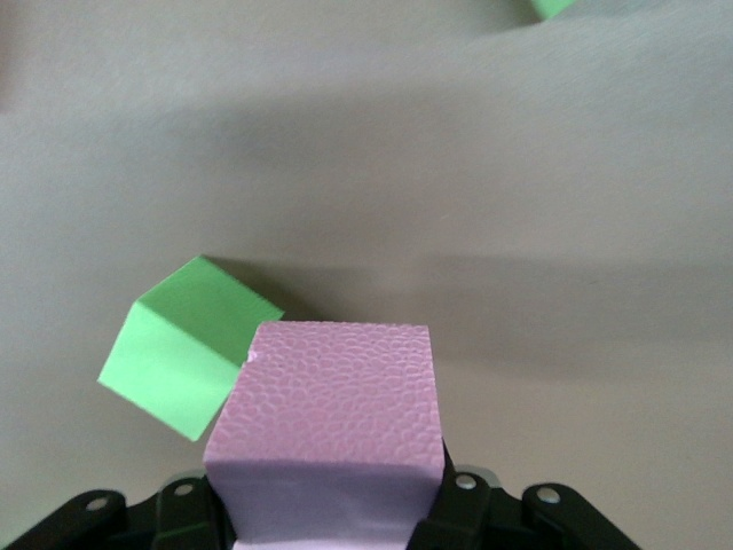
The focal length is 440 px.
Input: Tell me the distance between the spot at (499, 386) and the pink block located at (331, 401).
(A) 3.9 cm
(B) 8.1 cm
(C) 16.9 cm
Output: (C)
Input: How far is the spot at (589, 111) from the spot at (507, 156)?
(A) 7.8 cm
(B) 3.9 cm
Output: (B)
Input: From where this photo was taken, how far away is the spot at (597, 126)?
(A) 19.9 cm
(B) 9.3 cm
Output: (A)
Input: Which sits further from the lens, the spot at (499, 386) or the spot at (444, 457)?
(A) the spot at (499, 386)
(B) the spot at (444, 457)
Output: (A)
Input: Need to know the nearer one: the pink block located at (331, 401) or the spot at (29, 174).
(A) the spot at (29, 174)
(B) the pink block located at (331, 401)
Output: (B)
Input: Tell me the distance from the viewpoint to the spot at (225, 41).
(A) 11.7 cm
(B) 21.1 cm
Output: (B)
Input: How far away does the spot at (589, 111) sit from the point where this was shot?
(A) 58.4 cm
(B) 19.7 cm
(C) 33.9 cm
Output: (B)
